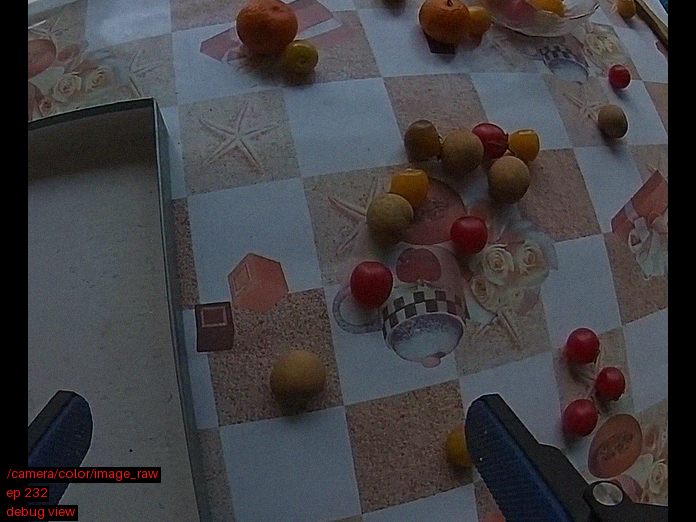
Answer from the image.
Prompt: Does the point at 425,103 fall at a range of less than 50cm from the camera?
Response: yes

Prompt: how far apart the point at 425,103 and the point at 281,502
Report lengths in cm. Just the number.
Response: 25.3

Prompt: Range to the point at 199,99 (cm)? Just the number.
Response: 25.8

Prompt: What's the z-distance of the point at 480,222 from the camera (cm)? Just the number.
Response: 24.8

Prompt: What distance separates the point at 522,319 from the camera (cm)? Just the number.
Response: 25.6

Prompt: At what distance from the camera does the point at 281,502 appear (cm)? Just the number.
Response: 21.2

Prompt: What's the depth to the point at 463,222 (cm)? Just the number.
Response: 24.8

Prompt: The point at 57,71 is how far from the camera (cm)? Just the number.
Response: 24.7

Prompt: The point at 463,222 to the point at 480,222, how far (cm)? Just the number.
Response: 1.0

